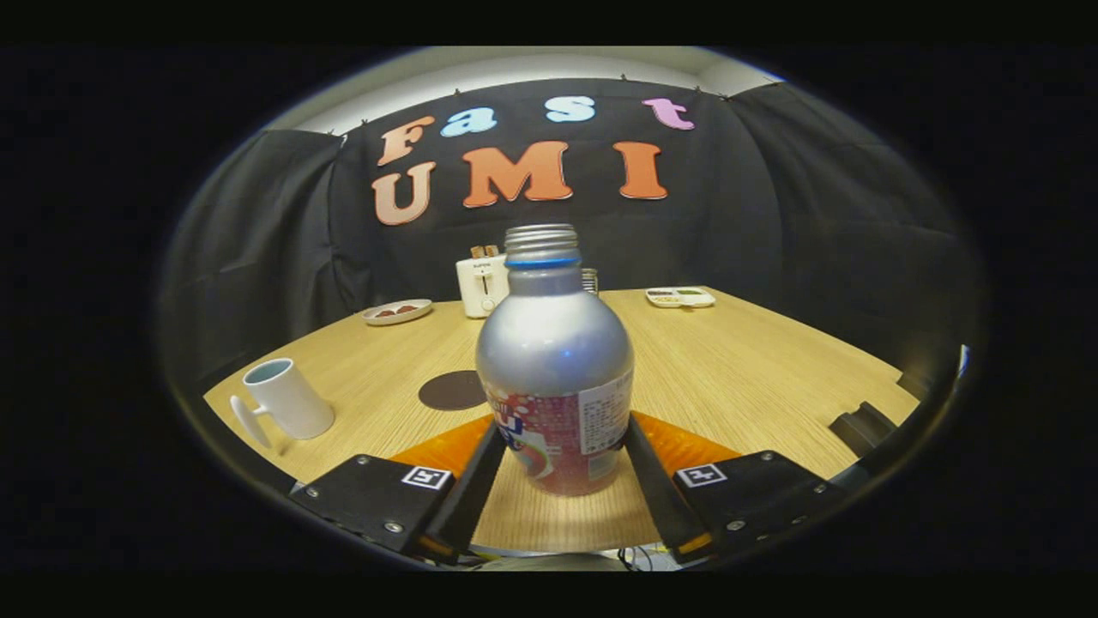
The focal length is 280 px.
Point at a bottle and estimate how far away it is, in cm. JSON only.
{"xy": [555, 385], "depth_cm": 9.7}
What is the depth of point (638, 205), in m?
0.791
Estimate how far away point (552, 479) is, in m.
0.124
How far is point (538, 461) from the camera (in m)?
0.119
